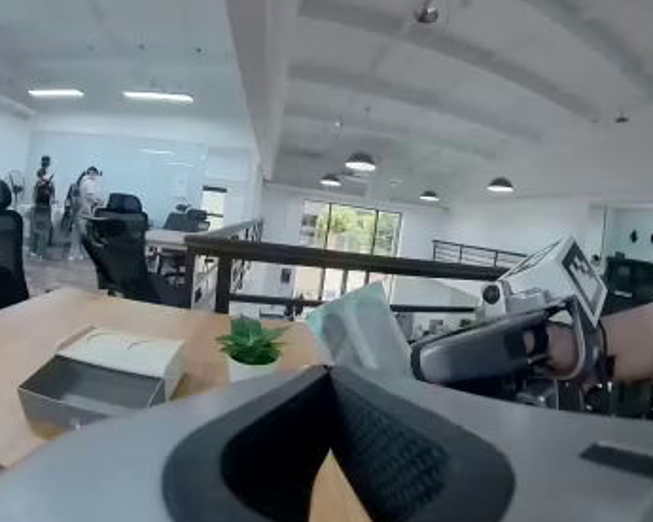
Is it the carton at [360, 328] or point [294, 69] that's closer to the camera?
carton at [360, 328]
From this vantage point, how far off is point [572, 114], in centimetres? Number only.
368.9
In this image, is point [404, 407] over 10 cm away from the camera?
Nope.
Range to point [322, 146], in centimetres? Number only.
596.3
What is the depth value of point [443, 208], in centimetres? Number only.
672.6
